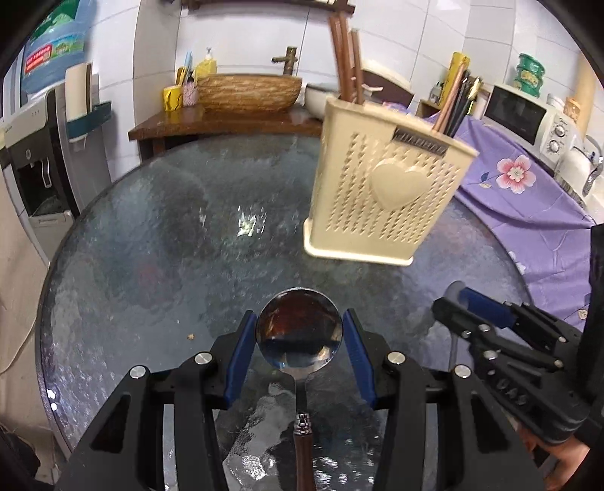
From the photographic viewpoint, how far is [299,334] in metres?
0.114

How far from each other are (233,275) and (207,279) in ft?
0.083

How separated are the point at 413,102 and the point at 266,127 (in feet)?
3.078

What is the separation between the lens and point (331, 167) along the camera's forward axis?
0.575ft

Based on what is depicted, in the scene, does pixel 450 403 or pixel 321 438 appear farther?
pixel 321 438

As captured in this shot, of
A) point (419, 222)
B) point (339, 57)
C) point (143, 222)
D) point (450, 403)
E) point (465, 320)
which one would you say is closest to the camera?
point (450, 403)

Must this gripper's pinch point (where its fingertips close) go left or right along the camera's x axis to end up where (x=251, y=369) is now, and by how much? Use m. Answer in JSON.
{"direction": "left", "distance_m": 0.037}

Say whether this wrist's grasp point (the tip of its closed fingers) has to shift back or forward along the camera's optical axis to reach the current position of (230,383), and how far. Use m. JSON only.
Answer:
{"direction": "back", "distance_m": 0.060}

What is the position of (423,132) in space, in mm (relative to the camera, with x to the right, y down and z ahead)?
(95, -95, 143)

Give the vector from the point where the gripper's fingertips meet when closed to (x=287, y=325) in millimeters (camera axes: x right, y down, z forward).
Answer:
(-7, 1, -15)

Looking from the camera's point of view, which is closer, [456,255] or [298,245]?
[298,245]

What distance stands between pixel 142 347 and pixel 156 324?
0.025m

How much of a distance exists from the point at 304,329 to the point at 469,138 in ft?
3.383

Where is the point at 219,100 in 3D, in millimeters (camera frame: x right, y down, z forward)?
(-258, -487, 582)

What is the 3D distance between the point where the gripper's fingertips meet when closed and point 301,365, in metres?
0.029

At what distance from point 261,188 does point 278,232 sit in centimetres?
10.2

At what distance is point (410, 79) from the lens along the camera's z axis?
87.1 cm

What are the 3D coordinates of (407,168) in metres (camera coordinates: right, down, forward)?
(0.089, -0.072, 0.170)

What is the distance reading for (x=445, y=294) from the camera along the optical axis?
6.64 inches

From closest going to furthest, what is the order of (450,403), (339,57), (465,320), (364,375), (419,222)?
(450,403) → (364,375) → (465,320) → (339,57) → (419,222)

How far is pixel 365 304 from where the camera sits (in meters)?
0.215

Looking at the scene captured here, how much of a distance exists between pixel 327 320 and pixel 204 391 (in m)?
0.072

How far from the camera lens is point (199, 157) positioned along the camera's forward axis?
39.1 cm

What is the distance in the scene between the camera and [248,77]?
527 mm

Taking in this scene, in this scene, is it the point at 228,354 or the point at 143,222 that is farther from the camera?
the point at 143,222

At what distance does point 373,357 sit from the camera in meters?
0.081

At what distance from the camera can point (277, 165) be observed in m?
0.395
